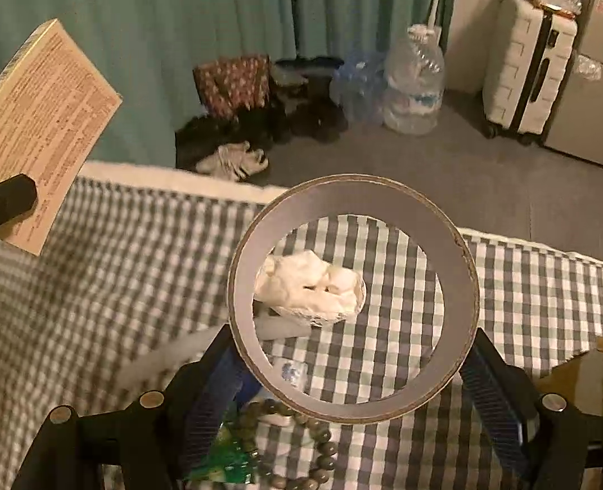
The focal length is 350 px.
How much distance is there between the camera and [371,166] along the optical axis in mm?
1266

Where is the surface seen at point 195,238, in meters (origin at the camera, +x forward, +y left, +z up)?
(0.337, 0.107, 0.006)

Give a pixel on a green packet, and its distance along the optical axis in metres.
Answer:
[221, 457], 0.218 metres

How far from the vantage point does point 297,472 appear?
22.2 centimetres

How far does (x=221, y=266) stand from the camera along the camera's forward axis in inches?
12.36

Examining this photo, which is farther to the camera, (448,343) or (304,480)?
(304,480)

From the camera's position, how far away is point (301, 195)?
118mm

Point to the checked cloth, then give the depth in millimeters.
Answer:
(568,288), 259 millimeters

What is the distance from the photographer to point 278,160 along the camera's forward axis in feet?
4.204

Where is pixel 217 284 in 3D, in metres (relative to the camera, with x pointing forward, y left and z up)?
(0.303, 0.076, -0.036)

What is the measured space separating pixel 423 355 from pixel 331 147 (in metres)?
1.165

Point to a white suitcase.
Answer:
[529,64]

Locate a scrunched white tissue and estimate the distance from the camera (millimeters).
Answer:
[309, 288], 282 millimeters

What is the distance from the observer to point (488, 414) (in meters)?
0.081

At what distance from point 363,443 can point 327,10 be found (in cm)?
147.7

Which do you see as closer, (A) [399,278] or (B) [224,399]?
(B) [224,399]

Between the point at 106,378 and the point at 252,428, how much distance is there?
0.481 feet

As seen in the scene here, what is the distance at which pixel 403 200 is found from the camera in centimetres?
11.8

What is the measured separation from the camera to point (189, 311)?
29.3 cm

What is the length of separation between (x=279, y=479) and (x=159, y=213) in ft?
0.947

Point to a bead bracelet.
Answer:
(297, 451)
